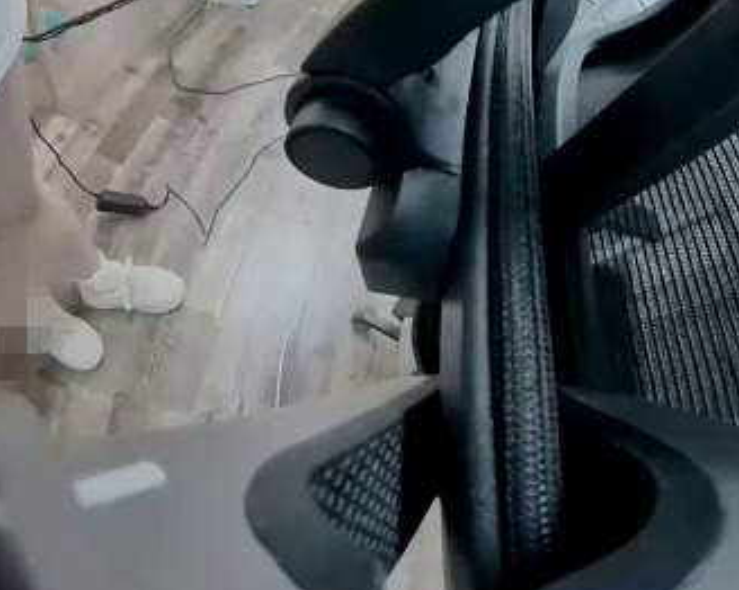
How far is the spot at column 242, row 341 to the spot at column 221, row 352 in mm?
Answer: The spot at column 242, row 341 and the spot at column 221, row 352 are 61 mm apart.
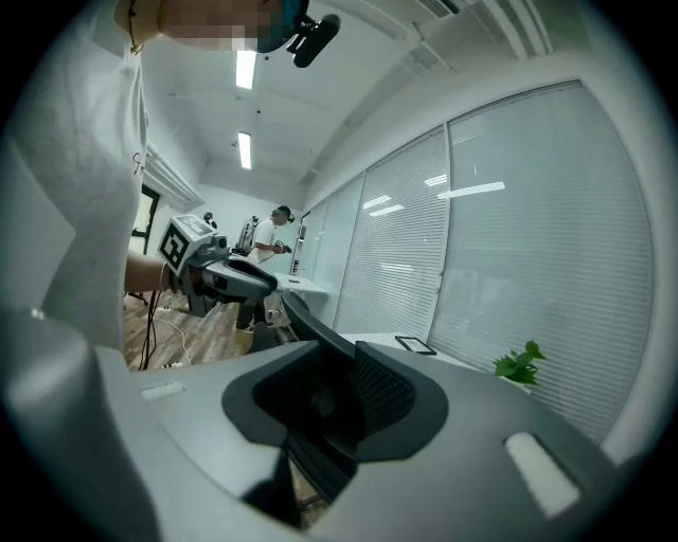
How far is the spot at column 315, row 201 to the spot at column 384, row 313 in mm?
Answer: The spot at column 315, row 201 and the spot at column 384, row 313 are 3427 mm apart.
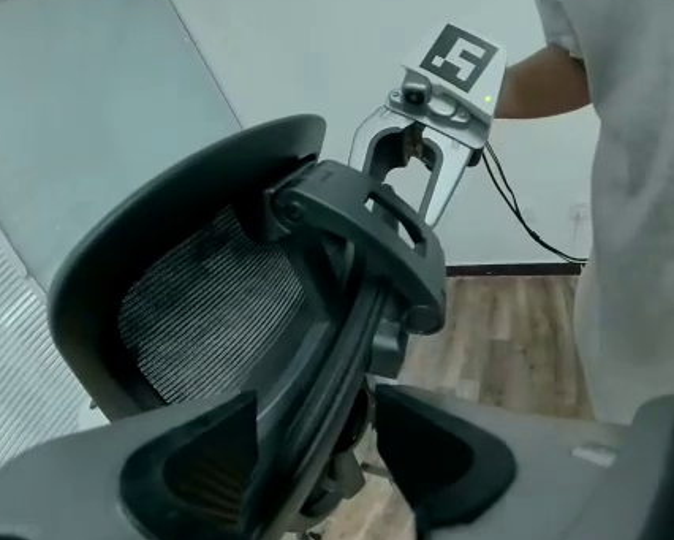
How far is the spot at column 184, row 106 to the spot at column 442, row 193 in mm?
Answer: The spot at column 184, row 106 and the spot at column 442, row 193 are 1218 mm apart.
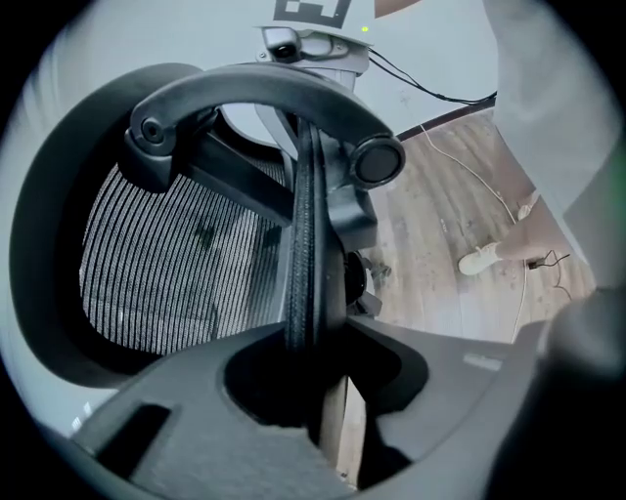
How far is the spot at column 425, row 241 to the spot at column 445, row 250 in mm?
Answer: The spot at column 425, row 241 and the spot at column 445, row 250 are 138 mm apart.
